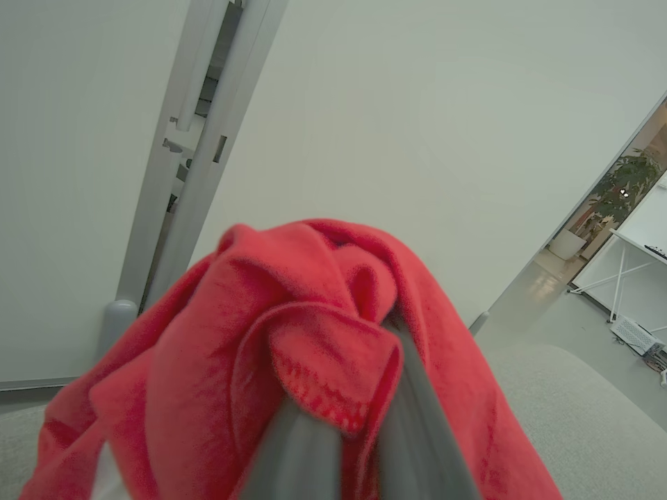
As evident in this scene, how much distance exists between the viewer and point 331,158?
20.19 inches

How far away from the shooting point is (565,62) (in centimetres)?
61.1

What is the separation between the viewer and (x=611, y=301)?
9.219ft

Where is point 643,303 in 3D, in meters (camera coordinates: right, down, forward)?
(2.516, 0.434, 2.607)

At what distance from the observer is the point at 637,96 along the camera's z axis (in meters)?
0.796

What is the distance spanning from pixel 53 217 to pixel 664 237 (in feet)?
11.869

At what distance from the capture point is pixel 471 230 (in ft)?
2.612

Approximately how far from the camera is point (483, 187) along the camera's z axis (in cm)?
72.0

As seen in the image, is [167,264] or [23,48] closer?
[23,48]

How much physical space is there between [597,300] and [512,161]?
9.882 ft

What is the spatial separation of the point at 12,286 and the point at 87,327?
11.1 centimetres

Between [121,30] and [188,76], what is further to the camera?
[188,76]

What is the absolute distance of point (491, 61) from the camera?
0.536 metres

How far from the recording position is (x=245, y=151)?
0.453m

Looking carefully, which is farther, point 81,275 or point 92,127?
point 81,275

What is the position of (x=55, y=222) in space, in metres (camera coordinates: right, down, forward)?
(-0.322, -0.032, 0.395)

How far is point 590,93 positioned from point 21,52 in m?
0.949
